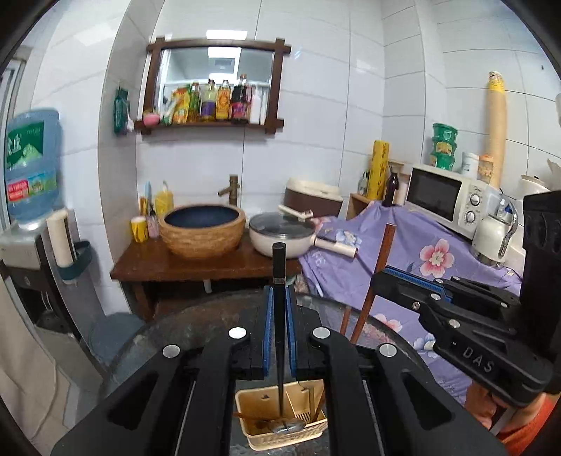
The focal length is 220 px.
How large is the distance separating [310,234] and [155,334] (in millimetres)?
653

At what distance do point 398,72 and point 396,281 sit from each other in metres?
1.497

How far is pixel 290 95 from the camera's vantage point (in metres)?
0.997

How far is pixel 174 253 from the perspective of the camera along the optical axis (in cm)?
78.9

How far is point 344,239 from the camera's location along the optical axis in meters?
0.862

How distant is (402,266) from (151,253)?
1.092m

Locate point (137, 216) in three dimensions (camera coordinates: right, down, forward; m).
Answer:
(-0.769, -0.105, 0.977)

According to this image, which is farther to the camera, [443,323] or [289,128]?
[289,128]

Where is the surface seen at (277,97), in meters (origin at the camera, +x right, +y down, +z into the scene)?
(-0.014, -0.722, 0.958)

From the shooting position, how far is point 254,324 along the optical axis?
87 millimetres

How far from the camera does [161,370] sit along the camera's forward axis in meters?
0.053

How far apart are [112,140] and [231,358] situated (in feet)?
3.201

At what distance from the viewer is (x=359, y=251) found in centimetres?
85.2

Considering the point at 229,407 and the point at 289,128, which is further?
the point at 289,128

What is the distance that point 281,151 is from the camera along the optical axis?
111.6 cm

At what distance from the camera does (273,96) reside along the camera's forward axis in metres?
0.950

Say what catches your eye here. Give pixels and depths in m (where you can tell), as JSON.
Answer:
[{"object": "cream utensil basket", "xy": [245, 410], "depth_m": 0.225}, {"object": "woven basin", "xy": [203, 228]}, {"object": "microwave", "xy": [445, 200], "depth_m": 0.744}, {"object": "metal spoon", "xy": [288, 426]}, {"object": "lidded pot", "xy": [281, 235], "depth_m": 0.814}, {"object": "round glass table", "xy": [196, 323]}]

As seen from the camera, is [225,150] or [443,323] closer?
[443,323]
